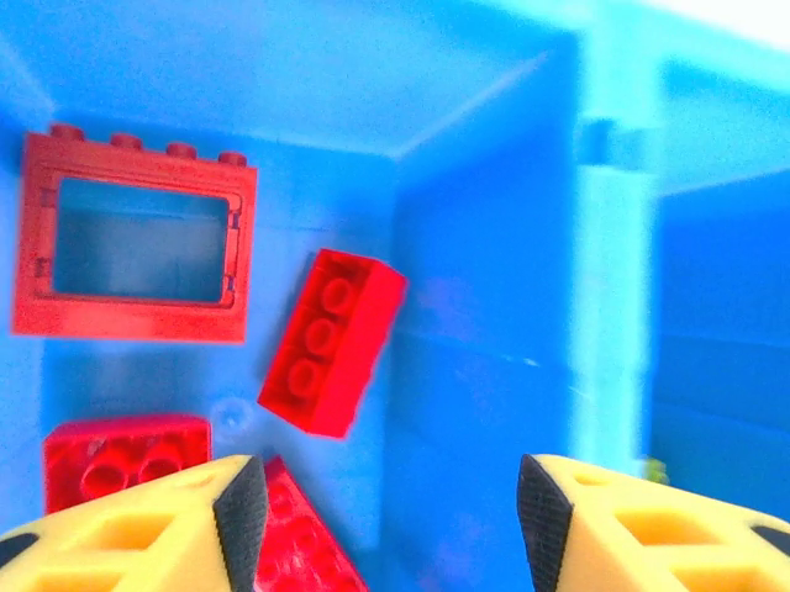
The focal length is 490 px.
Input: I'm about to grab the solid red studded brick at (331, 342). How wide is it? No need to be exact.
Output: 4 cm
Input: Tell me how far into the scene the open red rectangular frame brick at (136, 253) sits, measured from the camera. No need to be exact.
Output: 17 cm
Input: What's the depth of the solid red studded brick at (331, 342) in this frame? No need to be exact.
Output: 17 cm
